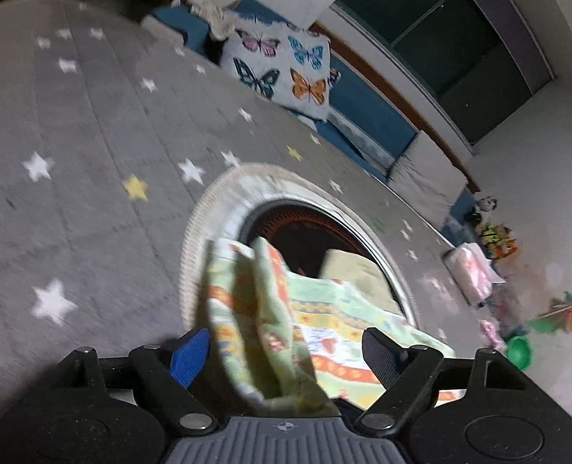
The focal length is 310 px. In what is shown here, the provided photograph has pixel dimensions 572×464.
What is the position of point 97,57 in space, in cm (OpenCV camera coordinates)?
(-21.6, -20.6, 26.9)

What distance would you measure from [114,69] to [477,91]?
10.257 ft

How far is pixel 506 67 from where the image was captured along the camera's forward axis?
2.109 m

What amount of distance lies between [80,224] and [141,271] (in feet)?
0.165

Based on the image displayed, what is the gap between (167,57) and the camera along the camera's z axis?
1.211ft

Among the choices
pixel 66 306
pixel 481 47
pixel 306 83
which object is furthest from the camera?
pixel 481 47

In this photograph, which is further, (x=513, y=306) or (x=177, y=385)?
(x=513, y=306)

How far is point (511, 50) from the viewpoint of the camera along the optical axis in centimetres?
196.9

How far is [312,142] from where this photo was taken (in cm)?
49.4

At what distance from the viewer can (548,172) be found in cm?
189.5

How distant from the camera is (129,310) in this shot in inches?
6.12

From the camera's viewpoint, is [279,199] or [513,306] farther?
[513,306]

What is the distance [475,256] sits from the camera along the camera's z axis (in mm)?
580

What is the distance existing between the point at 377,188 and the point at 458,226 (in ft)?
6.828

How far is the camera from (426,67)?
2.287 meters

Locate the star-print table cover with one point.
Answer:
[54, 151]

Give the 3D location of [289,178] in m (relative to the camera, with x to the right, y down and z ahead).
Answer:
(0.004, -0.064, 0.367)

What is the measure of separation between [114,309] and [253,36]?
145.8 centimetres
